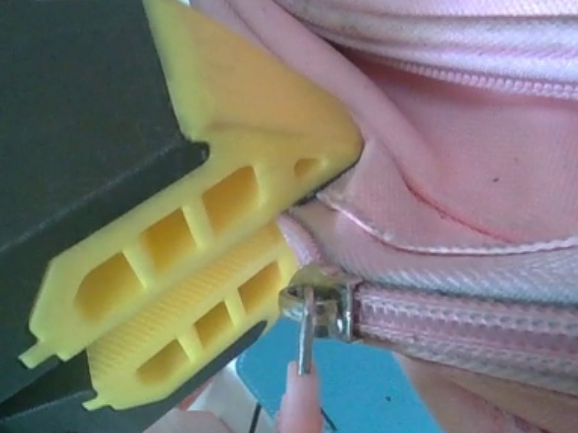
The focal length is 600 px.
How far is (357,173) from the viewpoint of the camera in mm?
107

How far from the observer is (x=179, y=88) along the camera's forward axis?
83 millimetres

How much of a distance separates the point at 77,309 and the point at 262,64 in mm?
49

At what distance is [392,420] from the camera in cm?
20.0

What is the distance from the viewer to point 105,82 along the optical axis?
0.085 meters

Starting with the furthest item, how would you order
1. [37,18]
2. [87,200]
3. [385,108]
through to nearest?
1. [385,108]
2. [37,18]
3. [87,200]

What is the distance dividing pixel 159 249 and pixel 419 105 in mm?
63

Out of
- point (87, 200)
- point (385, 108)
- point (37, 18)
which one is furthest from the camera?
point (385, 108)

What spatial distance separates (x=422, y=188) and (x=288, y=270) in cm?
3.0

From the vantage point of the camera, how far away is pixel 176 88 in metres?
0.083

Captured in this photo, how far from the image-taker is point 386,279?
94 millimetres

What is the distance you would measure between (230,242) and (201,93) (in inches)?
0.99

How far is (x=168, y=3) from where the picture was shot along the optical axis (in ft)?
0.311

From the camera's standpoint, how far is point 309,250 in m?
0.106

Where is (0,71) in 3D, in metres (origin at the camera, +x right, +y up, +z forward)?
(-0.042, 0.021, 0.087)

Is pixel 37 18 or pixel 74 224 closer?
pixel 74 224

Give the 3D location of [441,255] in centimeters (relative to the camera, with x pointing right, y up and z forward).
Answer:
(2.3, -0.6, 9.2)

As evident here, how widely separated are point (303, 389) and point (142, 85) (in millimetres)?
47

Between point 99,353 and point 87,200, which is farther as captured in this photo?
point 99,353

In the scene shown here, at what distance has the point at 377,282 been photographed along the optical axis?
95 mm

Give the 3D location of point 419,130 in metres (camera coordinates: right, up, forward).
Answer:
(0.025, 0.016, 0.118)

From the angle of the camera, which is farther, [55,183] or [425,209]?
[425,209]
